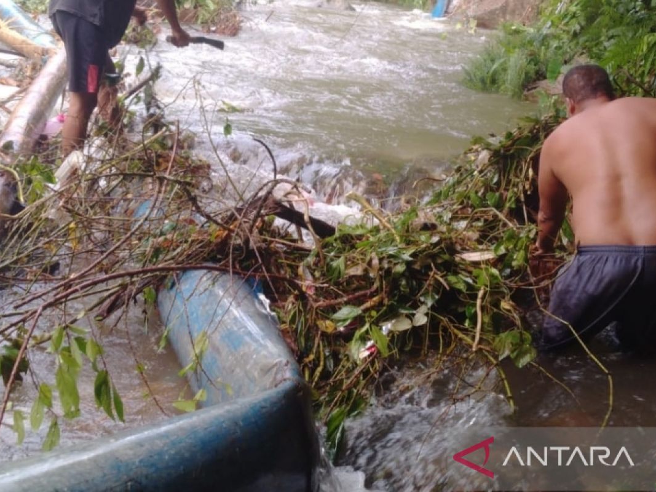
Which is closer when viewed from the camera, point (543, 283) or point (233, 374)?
point (233, 374)

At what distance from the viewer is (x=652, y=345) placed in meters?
2.73

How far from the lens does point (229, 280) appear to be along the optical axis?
290 centimetres

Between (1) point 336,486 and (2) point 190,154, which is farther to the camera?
(2) point 190,154

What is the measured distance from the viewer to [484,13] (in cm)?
1343

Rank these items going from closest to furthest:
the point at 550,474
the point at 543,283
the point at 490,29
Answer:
the point at 550,474 < the point at 543,283 < the point at 490,29

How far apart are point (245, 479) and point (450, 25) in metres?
13.2

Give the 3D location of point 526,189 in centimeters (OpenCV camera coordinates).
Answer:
(113, -32, 364)

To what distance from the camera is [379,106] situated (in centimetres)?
737

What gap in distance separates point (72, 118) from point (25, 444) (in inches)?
105

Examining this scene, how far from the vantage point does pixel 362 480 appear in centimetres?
235

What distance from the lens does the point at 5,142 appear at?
4686mm

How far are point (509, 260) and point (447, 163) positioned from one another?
2553 millimetres

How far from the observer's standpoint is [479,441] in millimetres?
2353

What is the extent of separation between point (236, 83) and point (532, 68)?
3663 mm

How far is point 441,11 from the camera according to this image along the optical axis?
14.8 meters

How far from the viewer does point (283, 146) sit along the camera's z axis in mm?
5845

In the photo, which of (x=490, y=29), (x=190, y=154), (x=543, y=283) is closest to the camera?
(x=543, y=283)

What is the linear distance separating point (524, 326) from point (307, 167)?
9.96 feet

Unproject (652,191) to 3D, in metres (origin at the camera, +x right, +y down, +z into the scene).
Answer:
(1.28, -0.21, 2.53)

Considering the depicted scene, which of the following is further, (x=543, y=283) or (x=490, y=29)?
(x=490, y=29)

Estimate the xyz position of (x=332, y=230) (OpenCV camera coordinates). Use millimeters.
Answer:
(23, -81, 3453)

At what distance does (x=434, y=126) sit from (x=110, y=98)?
10.7 ft
